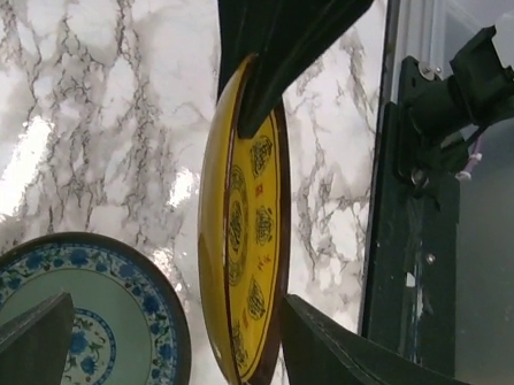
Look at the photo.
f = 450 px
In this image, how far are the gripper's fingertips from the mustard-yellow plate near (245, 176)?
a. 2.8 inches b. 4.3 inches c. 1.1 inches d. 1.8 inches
b
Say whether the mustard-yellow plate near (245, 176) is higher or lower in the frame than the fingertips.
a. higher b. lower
a
